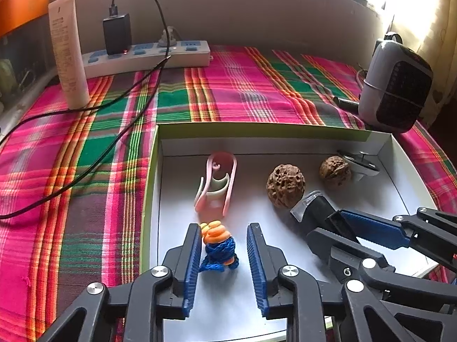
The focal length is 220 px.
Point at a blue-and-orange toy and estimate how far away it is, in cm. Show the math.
Location: (218, 241)
Edges: (219, 220), (219, 271)
Size in pixels = 271 − 220 = 51 px
True size ≈ 2.9 cm
Distance = focal length × true size / size in pixels = 220 × 2.9 / 51 = 12.5 cm
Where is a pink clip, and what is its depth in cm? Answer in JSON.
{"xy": [215, 192], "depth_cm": 14.2}
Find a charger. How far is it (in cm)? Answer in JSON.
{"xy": [117, 33], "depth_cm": 25.8}
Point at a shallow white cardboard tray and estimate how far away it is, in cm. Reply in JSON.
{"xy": [224, 321], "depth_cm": 10.4}
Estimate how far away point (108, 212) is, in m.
0.14
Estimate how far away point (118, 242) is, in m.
0.13
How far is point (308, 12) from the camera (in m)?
0.39
